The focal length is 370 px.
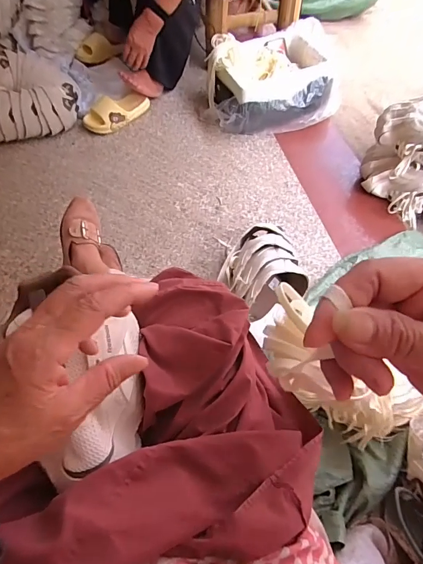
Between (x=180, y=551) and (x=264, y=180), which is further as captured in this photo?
(x=264, y=180)

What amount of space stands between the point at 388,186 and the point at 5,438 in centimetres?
112.0

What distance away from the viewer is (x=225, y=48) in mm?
1182

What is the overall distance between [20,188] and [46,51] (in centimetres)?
69.2

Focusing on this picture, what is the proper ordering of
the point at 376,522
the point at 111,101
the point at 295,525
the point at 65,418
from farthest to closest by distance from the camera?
the point at 111,101, the point at 376,522, the point at 295,525, the point at 65,418

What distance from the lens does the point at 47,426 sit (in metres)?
0.215

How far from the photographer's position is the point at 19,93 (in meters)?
1.172

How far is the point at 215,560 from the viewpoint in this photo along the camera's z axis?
31.1cm

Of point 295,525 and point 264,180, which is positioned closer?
point 295,525

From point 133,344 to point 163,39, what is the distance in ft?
3.838

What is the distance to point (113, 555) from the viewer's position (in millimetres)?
282

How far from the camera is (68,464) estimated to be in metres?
0.352

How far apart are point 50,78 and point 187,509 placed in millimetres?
1399

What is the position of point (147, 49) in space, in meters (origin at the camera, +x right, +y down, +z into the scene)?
(-0.194, -0.710, 1.130)

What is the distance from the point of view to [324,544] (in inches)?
15.05

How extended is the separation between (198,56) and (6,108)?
74.0cm

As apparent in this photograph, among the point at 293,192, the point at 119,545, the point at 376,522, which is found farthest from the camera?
the point at 293,192

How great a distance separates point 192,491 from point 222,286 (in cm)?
22.5

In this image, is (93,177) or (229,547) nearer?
(229,547)

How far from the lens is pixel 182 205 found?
3.573 ft

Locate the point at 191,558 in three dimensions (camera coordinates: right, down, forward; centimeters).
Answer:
(-1.6, 22.3, 29.9)

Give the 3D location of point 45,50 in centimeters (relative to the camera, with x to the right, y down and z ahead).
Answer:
(-65.1, -90.6, 144.9)

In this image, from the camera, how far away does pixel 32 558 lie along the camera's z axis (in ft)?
0.932
